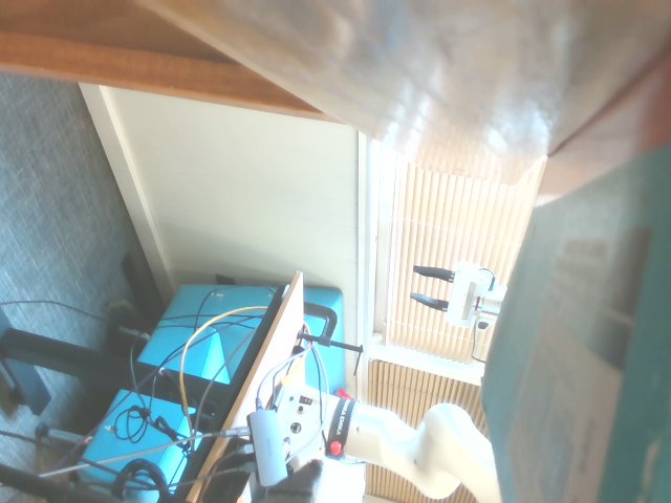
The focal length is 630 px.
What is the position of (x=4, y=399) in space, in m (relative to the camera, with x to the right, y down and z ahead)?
(-0.984, 0.458, 1.899)

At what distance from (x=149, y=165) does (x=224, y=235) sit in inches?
15.72

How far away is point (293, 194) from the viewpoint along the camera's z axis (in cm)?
228.1

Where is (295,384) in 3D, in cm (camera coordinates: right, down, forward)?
(-10.5, 34.5, 158.0)

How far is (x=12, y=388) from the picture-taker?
1918 millimetres

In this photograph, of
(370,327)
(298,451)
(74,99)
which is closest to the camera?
(298,451)

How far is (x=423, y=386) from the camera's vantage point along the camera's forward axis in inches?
122.91

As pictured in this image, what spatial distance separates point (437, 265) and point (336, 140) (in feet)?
2.180

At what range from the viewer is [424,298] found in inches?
80.83

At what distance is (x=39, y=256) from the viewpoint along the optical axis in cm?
199.7

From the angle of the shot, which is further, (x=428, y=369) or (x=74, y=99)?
(x=428, y=369)

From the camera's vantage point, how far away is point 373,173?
83.19 inches

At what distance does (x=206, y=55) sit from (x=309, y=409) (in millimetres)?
1294

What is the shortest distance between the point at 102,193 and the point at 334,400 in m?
1.224

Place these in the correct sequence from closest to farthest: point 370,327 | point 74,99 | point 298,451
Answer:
point 298,451
point 74,99
point 370,327

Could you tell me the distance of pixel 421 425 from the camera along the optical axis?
1.539 metres

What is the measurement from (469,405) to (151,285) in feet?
5.321

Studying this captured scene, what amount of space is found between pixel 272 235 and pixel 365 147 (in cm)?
62.0

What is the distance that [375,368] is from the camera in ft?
10.194

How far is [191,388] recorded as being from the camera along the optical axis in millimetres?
1579

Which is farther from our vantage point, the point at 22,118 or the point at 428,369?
the point at 428,369

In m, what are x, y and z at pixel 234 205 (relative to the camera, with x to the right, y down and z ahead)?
(-0.387, -0.148, 2.387)

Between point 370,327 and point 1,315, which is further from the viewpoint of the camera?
point 370,327
